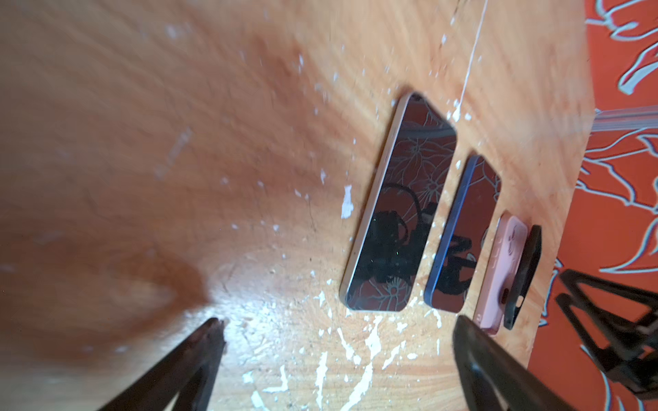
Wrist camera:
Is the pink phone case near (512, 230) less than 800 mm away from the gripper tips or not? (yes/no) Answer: Yes.
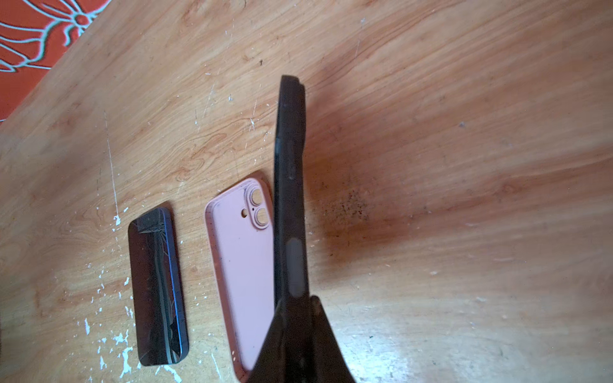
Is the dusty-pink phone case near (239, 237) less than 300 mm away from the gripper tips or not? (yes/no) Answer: Yes.
